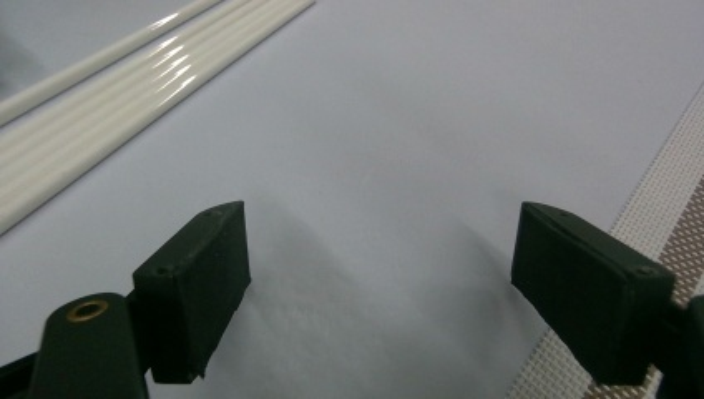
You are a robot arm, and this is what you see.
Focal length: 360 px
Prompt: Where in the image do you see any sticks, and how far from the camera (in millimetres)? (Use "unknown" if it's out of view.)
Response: (115,78), 138mm

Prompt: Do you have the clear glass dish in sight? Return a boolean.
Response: False

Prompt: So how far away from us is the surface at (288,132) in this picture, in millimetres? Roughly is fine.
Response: 129

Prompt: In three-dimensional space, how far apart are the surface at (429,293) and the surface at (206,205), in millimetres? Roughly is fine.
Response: 75

